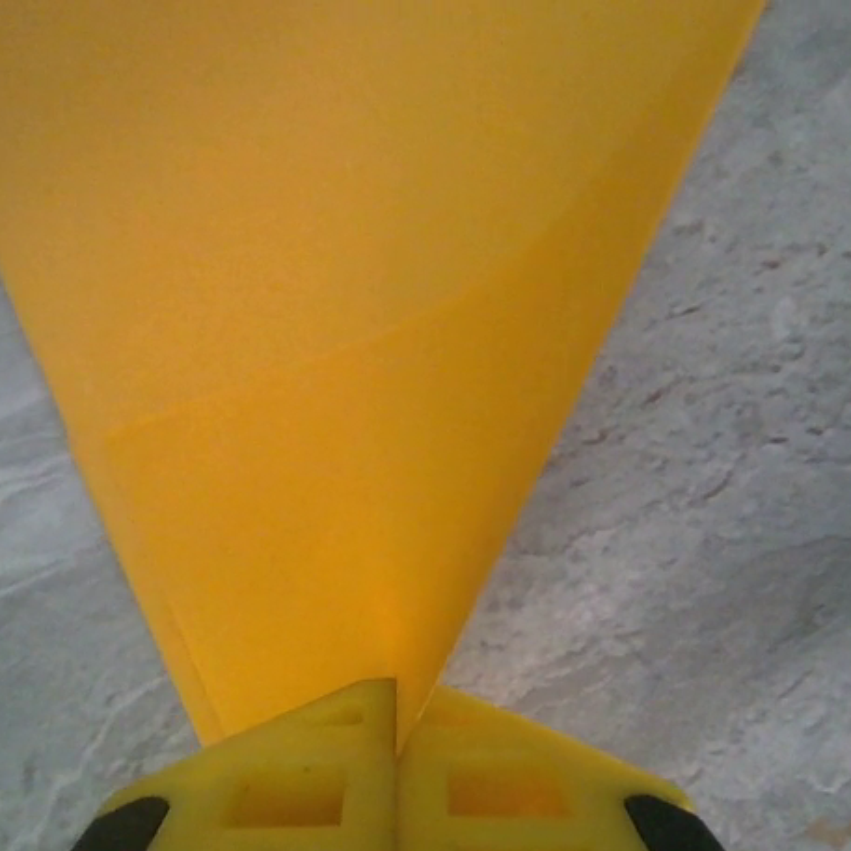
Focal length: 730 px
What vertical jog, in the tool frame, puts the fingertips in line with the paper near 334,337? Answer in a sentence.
Viewed through the wrist-mounted camera, the paper near 334,337 is displaced vertically from the gripper's boresight by 4.4cm up.

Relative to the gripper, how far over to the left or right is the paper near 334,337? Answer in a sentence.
The side offset from the fingertips to the paper near 334,337 works out to 0.8cm left.

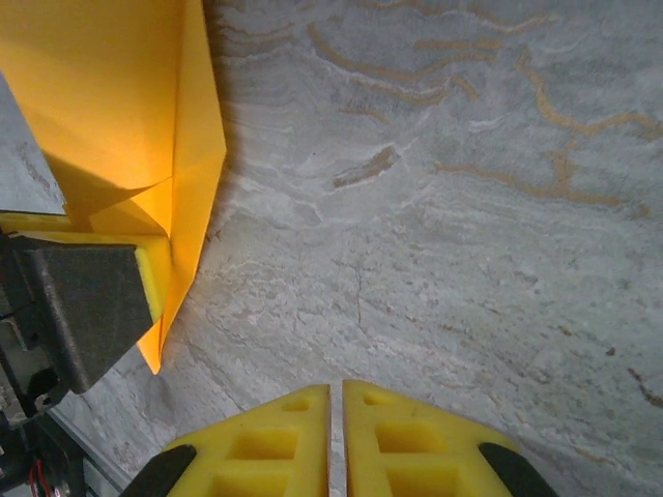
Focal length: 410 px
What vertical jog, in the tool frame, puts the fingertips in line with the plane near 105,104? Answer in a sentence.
Viewed through the wrist-mounted camera, the plane near 105,104 is displaced vertically from the gripper's boresight by 5.6cm up.

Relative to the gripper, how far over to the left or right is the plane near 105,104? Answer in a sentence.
The side offset from the fingertips to the plane near 105,104 works out to 9.0cm left.

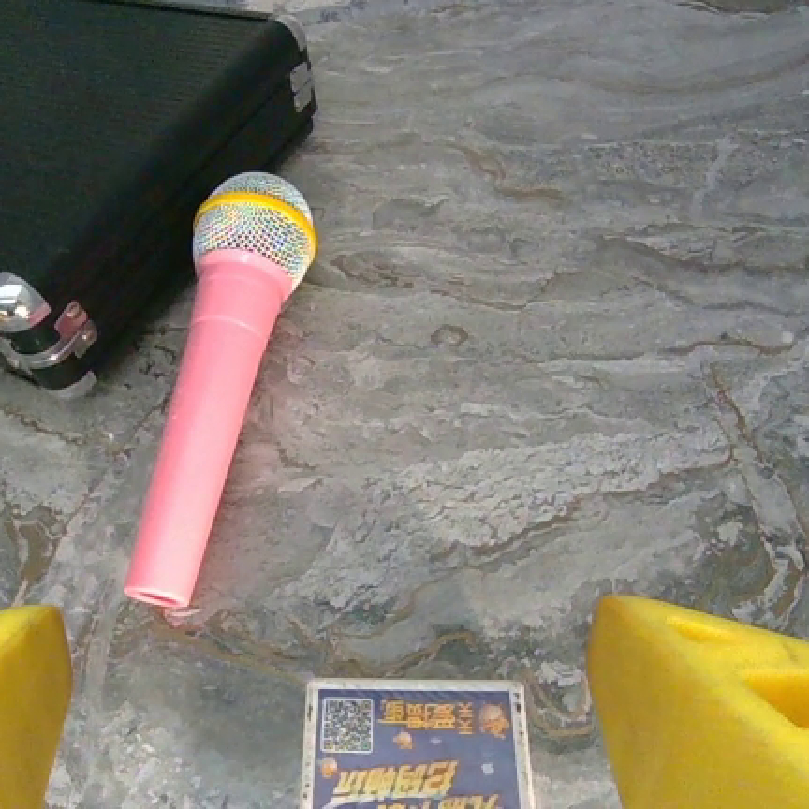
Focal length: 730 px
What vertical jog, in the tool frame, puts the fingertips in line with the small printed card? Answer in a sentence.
Viewed through the wrist-mounted camera, the small printed card is displaced vertically from the gripper's boresight by 10.2cm down.

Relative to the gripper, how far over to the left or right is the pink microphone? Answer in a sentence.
The side offset from the fingertips to the pink microphone works out to 3.8cm left.

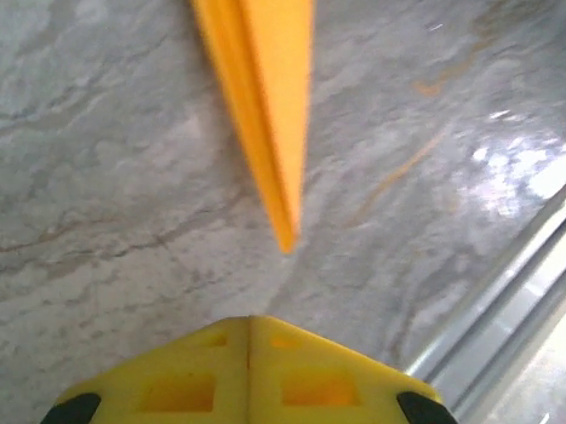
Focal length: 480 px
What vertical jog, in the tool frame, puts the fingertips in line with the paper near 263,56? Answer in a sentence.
Viewed through the wrist-mounted camera, the paper near 263,56 is displaced vertically from the gripper's boresight by 5.2cm up.

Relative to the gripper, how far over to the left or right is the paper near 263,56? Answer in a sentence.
The side offset from the fingertips to the paper near 263,56 works out to 0.3cm right.

